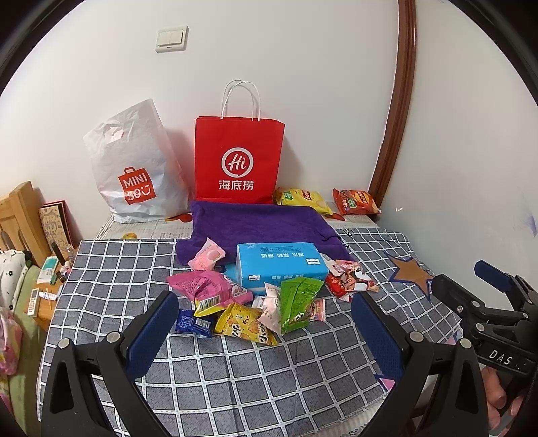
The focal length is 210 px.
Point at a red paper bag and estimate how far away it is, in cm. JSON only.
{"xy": [239, 161], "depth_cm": 52.3}
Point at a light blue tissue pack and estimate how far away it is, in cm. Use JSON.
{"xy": [281, 266], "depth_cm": 34.6}
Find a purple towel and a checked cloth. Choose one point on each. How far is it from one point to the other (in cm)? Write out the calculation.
Purple towel: at (256, 222), depth ≈ 55.8 cm
Checked cloth: at (269, 370), depth ≈ 23.9 cm
Gap in the image plane ≈ 21.9 cm
Depth gap = 55.8 − 23.9 = 31.9 cm
Distance = √(gap in the image plane² + depth gap²) = √(21.9² + 31.9²) = 38.7 cm
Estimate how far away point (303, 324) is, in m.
0.296
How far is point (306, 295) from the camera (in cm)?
28.2
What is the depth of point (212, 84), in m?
0.456
